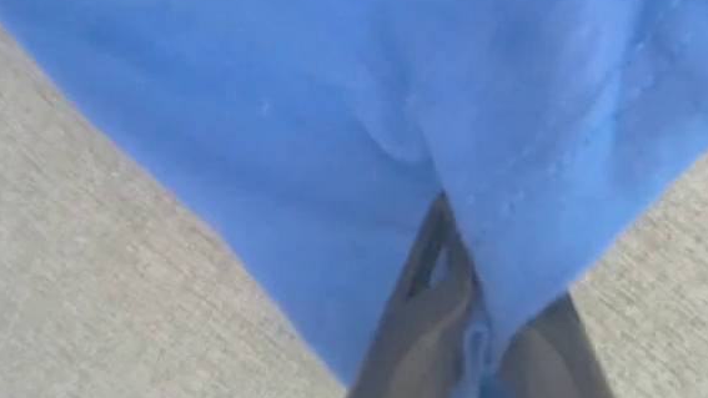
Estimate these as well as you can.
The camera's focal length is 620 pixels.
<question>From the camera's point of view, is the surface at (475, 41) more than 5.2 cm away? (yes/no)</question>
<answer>Yes.</answer>
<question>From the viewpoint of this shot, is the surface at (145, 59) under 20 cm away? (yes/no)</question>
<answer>Yes.</answer>
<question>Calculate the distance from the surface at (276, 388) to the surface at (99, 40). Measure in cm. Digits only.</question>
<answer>9.1</answer>
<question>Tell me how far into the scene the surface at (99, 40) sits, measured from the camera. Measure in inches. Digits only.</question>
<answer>5.9</answer>
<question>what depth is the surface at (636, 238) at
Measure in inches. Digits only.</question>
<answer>5.2</answer>
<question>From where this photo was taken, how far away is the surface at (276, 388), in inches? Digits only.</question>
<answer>6.1</answer>
